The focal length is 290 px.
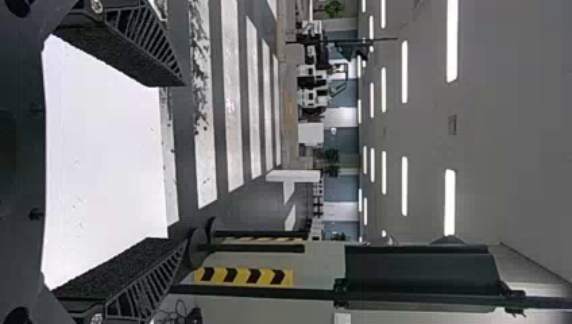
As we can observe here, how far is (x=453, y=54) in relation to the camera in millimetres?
3705

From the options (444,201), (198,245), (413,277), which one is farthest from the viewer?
(444,201)

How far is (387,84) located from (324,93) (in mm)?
2509

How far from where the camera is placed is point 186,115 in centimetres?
227.9

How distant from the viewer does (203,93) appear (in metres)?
2.565

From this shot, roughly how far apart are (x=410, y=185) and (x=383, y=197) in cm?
281.3

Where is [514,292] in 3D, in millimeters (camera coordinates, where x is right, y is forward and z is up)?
(1030, 1335, -605)

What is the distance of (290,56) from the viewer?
260.36 inches

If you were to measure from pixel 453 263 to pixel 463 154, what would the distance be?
8.239 feet

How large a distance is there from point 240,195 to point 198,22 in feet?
6.429

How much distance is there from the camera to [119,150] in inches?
19.43

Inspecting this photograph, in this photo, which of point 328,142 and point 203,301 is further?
point 328,142

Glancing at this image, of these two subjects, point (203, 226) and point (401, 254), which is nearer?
point (401, 254)

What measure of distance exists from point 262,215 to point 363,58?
407.0 cm

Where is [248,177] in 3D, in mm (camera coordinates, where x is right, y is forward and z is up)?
(-565, 3980, -227)

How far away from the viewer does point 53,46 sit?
0.379 meters

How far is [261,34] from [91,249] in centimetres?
487.1

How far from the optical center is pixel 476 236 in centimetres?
317.0

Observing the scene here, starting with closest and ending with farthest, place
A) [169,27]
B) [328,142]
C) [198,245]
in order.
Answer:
1. [169,27]
2. [198,245]
3. [328,142]

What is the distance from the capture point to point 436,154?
4391mm

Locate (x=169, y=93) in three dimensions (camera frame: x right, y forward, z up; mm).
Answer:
(-844, 2033, 466)

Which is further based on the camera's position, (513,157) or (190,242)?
(513,157)

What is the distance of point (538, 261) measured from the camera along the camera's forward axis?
225.0 centimetres
